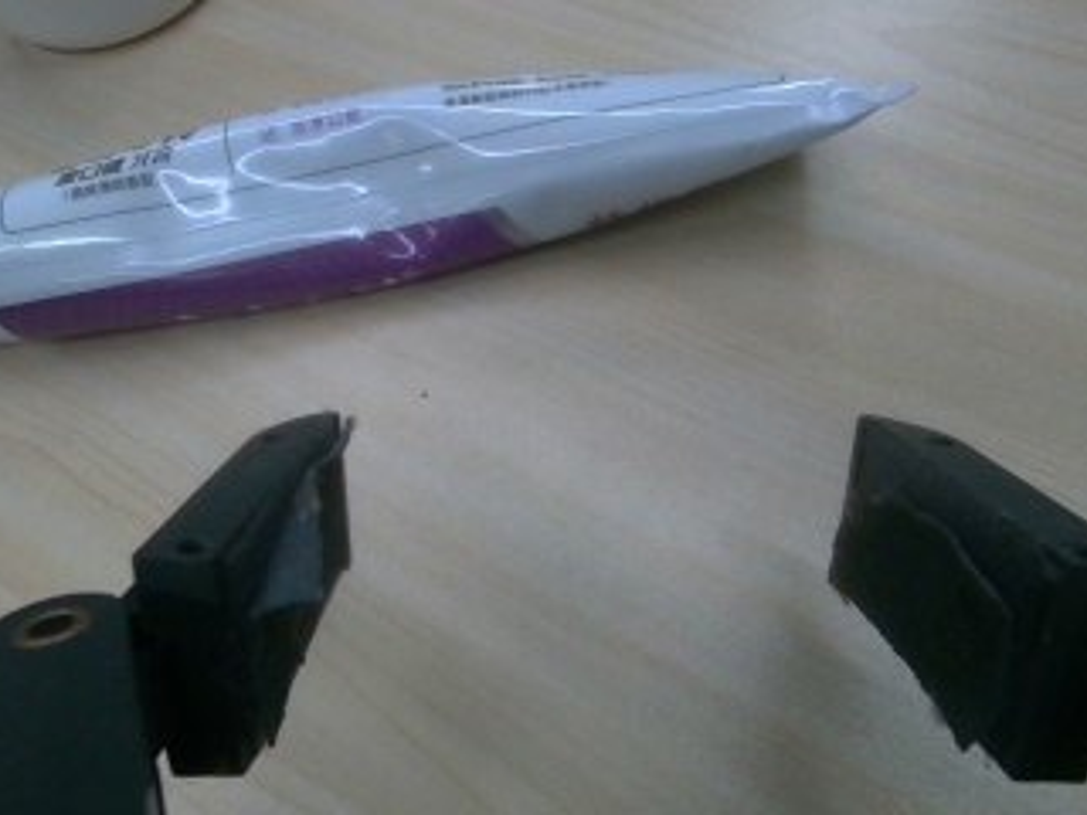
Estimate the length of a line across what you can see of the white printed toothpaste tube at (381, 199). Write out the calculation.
Real size: about 3.6 cm
Endpoints: (362, 95), (397, 279)
Size in pixels = sqrt((397 - 362)^2 + (279 - 95)^2) = 187 px
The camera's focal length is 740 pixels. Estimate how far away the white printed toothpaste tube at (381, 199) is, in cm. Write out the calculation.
Distance = focal length * real size / size in pixels = 740 * 3.6 / 187 = 14.2 cm
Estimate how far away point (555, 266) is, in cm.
15.7
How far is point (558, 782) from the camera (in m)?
0.114
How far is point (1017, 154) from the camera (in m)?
0.156
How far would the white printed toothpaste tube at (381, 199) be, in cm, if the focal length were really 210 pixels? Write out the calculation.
Distance = focal length * real size / size in pixels = 210 * 3.6 / 187 = 4.0 cm
